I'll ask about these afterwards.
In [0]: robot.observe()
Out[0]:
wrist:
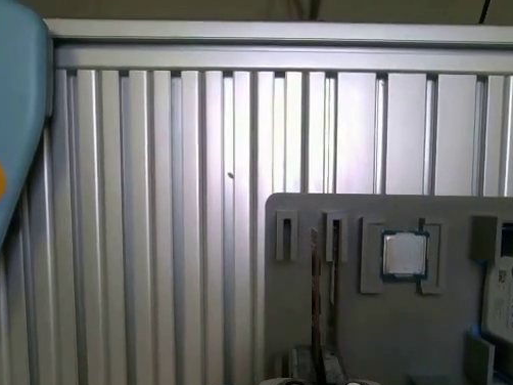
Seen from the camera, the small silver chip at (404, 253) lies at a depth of 30.3cm.
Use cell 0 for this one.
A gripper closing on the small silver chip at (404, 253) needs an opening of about 3.3cm.
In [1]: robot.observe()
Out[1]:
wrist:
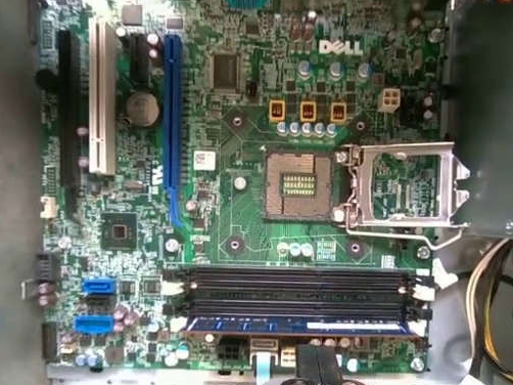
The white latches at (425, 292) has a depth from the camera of 23.8cm.
